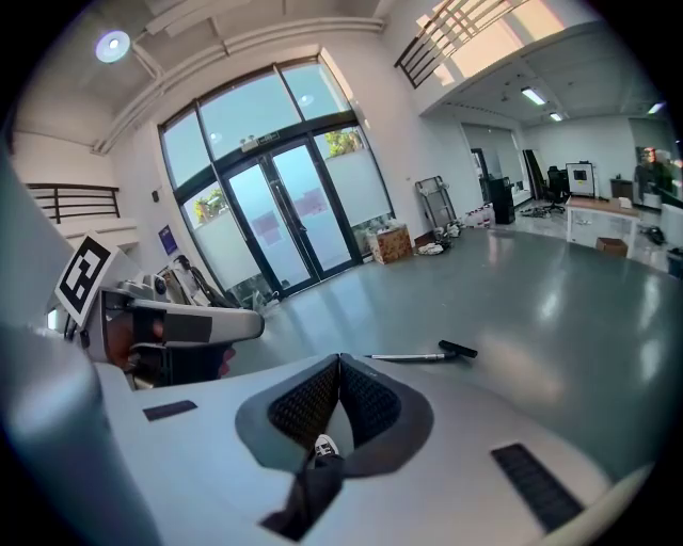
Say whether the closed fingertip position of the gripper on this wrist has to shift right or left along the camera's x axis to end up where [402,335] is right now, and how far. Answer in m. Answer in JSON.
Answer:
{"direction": "right", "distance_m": 0.488}

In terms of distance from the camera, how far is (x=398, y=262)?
8.017 feet

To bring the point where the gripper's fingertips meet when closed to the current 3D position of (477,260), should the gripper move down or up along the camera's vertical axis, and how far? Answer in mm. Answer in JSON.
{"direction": "up", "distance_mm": 208}

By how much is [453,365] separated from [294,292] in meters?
2.638

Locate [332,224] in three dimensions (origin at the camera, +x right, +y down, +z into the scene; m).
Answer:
(-0.134, -0.864, 2.760)

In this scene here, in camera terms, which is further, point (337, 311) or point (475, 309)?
point (337, 311)

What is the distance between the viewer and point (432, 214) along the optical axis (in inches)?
102.98

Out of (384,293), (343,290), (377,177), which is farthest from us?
(377,177)

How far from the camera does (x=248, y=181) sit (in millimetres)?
2295

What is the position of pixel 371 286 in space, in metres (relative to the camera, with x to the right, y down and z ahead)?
(0.416, 0.166, 2.086)

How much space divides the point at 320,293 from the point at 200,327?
2.419 metres

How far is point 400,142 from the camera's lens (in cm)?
230.3

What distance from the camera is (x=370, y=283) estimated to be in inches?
85.94

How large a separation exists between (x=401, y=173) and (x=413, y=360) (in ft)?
9.426

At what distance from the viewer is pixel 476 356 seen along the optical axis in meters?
0.728

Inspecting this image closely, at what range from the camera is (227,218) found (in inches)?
93.85

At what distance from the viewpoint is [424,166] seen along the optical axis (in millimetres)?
2485

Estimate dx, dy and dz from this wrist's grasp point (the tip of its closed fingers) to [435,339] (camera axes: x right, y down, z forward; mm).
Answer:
(673, 406, 876)

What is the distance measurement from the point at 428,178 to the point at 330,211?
6.343 ft

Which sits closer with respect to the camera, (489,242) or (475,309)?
(475,309)

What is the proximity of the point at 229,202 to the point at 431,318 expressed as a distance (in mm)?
3237

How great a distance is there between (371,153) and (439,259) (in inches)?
87.18

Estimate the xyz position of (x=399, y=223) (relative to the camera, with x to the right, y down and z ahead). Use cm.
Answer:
(98.0, -82.9, 250.8)

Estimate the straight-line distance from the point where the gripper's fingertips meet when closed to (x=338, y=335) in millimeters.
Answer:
1430

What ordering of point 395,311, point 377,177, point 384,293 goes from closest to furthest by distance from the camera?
point 395,311
point 384,293
point 377,177

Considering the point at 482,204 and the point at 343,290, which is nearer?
the point at 343,290

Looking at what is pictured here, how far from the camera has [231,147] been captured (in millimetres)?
2005
